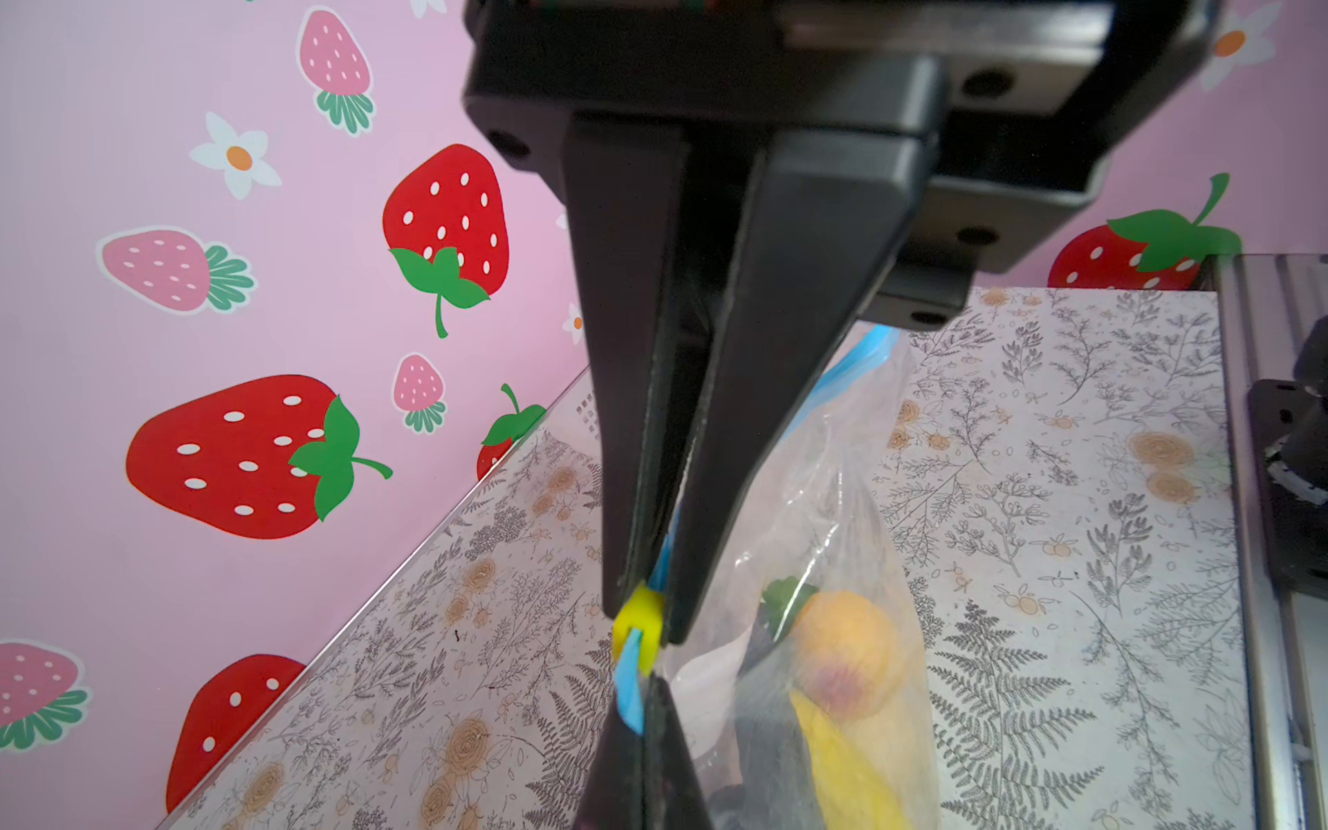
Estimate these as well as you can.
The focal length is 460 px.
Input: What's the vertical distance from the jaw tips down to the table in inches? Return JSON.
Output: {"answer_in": 12}
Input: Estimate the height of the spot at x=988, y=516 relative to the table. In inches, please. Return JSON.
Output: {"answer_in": 0}
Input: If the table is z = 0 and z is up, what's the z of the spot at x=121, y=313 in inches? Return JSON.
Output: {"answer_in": 14}
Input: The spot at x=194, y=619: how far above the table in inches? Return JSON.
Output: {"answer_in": 5}
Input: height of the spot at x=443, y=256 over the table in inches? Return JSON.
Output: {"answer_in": 10}
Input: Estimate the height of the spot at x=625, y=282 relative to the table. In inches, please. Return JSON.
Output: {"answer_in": 15}
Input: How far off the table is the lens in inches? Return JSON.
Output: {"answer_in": 16}
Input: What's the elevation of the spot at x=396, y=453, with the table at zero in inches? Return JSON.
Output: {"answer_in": 4}
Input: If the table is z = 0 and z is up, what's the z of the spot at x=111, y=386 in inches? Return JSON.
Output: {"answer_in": 12}
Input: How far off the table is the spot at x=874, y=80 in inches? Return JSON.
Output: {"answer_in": 15}
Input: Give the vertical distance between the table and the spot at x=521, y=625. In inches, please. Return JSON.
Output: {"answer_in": 0}
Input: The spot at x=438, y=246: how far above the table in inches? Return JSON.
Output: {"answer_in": 10}
